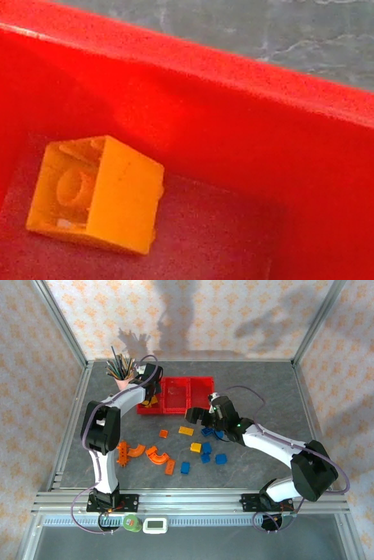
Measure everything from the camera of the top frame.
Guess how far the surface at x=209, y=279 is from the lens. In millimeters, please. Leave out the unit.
178

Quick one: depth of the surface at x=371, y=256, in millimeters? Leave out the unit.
125

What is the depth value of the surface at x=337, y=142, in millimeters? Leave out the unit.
130

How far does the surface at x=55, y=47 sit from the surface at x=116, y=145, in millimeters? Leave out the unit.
48

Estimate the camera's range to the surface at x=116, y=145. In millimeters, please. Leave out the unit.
155

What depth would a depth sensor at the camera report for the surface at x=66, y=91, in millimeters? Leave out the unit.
135

